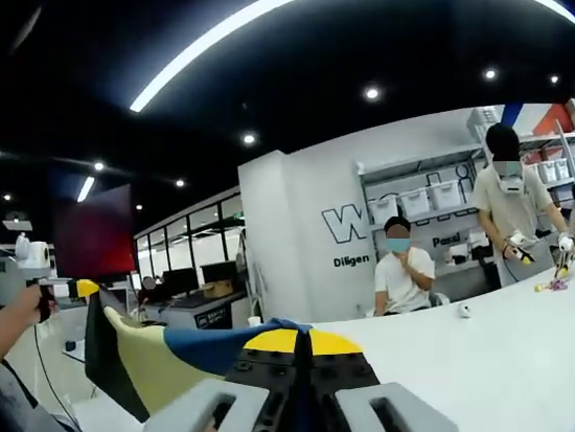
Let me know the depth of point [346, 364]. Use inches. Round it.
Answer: That's 3 in.
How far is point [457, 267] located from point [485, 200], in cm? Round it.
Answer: roughly 91 cm
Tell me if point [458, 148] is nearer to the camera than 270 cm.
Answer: yes
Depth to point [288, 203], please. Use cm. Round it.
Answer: 290 cm from the camera.
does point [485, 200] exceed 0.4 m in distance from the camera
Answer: yes
